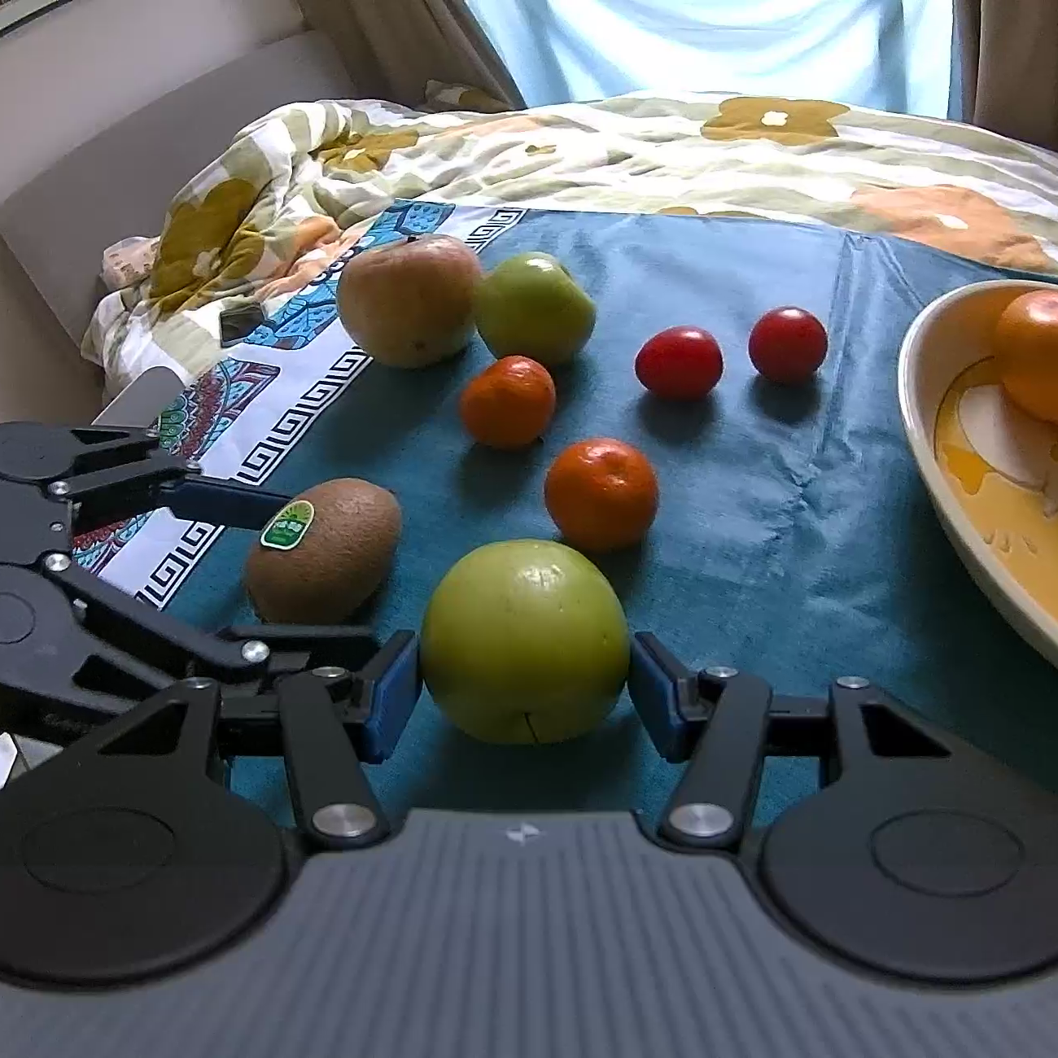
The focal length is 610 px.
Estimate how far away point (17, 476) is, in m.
0.150
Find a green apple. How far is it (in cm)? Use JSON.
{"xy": [522, 630], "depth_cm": 12.2}
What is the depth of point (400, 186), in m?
1.035
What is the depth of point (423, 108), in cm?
151.3
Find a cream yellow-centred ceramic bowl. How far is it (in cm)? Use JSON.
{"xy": [1029, 526], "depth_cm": 15.3}
